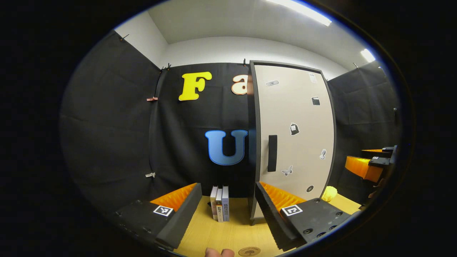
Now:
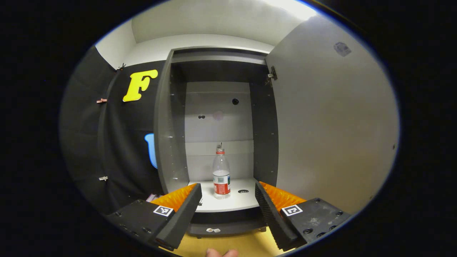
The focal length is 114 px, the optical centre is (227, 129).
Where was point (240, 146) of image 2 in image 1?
hidden
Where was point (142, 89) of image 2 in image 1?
[199, 89]
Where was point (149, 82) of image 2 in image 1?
[204, 83]
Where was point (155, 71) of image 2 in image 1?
[209, 73]
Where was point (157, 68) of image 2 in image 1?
[209, 70]
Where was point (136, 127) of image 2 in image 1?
[195, 125]
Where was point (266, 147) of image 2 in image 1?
hidden
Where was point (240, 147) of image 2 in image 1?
hidden
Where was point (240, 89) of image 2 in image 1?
hidden
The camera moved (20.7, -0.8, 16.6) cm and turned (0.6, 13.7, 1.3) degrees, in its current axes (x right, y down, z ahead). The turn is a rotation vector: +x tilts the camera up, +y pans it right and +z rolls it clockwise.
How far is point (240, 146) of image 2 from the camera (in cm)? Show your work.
In image 1: hidden, so can't triangulate
Depth ≈ 60.7 cm
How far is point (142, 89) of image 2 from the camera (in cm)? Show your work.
In image 1: (199, 89)
Lens distortion: too large to triangulate
Depth ≈ 67.5 cm
